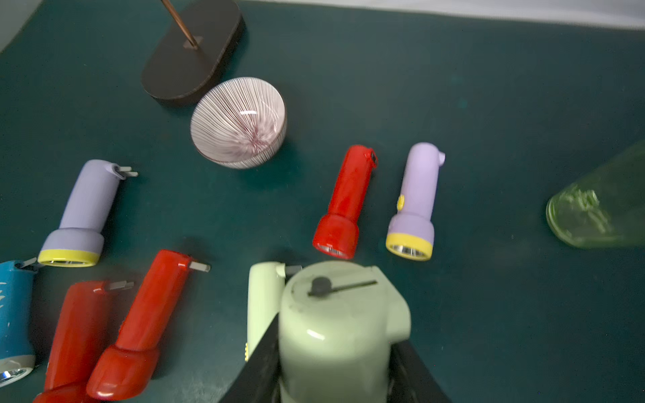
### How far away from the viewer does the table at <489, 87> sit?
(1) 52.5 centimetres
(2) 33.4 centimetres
2

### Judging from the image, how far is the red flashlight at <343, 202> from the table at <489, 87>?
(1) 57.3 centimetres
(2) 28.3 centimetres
2

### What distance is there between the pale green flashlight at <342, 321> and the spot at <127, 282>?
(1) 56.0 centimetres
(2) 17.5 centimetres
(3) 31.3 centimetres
3

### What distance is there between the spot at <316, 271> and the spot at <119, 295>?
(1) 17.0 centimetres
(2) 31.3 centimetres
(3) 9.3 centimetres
2

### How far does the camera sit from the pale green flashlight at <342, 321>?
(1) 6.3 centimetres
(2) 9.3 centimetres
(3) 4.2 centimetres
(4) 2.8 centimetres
1

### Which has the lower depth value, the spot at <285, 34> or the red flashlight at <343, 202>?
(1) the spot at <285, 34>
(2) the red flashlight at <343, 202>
2

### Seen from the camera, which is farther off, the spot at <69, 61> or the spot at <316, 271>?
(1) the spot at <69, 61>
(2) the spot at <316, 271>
1

